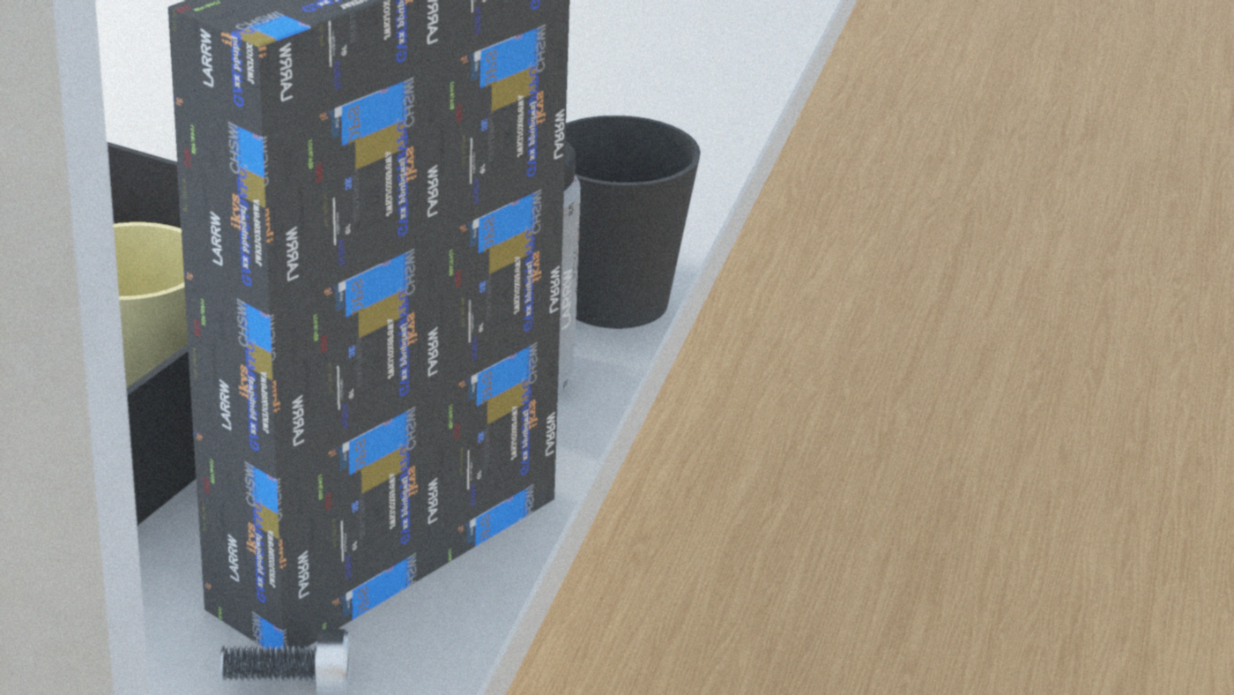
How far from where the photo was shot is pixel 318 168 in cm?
97.2

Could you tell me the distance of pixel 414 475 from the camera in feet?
3.600

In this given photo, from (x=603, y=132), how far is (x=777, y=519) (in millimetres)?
945

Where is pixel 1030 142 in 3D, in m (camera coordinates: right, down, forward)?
(0.517, -0.256, 2.978)

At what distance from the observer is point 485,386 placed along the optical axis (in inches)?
43.85

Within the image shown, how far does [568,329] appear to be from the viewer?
4.128 ft

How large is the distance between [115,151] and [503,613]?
40.6 centimetres

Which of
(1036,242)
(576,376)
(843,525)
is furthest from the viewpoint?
(1036,242)

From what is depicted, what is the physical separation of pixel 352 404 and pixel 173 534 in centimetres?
16.3

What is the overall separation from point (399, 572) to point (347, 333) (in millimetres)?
145

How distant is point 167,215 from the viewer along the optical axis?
1351 mm

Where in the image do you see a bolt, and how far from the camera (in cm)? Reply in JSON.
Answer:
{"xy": [294, 662], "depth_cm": 104.5}

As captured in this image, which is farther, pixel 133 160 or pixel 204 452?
pixel 133 160

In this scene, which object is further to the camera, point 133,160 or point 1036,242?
point 1036,242

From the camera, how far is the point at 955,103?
120.82 inches

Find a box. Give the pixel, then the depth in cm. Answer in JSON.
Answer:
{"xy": [366, 290], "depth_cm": 102.3}

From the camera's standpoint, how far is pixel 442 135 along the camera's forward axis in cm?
102.4

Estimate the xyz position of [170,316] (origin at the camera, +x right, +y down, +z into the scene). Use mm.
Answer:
(-225, -16, 1200)

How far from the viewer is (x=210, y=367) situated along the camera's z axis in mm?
1026
